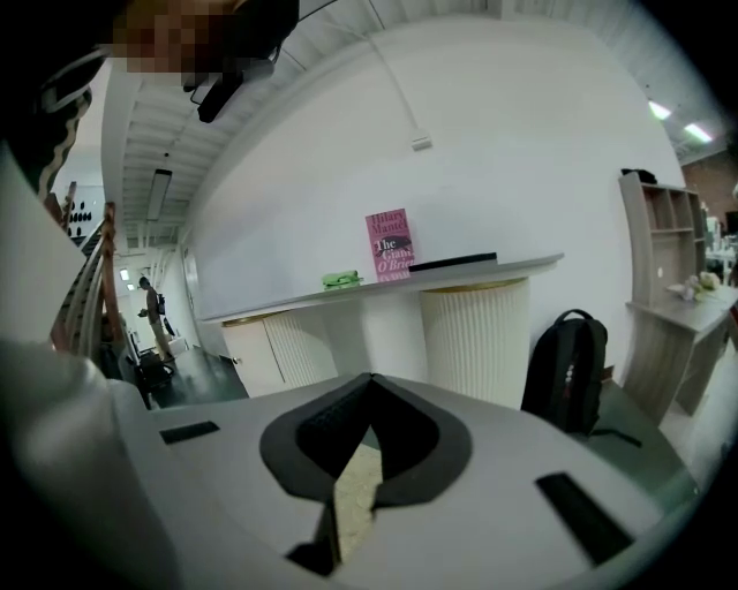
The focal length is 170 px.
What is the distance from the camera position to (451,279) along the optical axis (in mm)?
248

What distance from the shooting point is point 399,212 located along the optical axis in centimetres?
64.3

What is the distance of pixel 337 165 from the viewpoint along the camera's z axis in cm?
81.8

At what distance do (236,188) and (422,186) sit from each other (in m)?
1.596

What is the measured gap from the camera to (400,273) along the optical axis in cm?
67.2

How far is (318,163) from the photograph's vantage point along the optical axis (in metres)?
0.858

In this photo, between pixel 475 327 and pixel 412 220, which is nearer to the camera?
pixel 475 327

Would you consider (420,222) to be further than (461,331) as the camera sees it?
Yes

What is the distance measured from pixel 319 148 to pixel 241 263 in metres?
1.118

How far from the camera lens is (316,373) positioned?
1.922 ft

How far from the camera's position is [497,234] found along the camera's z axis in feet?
1.956

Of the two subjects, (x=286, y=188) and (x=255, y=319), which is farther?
(x=286, y=188)

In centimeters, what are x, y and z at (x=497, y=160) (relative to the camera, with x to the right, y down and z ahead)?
(54.0, -55.1, 53.1)

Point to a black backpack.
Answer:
(566, 369)

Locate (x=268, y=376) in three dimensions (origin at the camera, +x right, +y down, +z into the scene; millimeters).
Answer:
(-331, 279, 496)

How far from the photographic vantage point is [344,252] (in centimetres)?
88.9

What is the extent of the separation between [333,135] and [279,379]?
1222mm

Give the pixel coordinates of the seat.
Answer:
(352, 508)

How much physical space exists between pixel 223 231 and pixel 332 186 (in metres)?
1.375
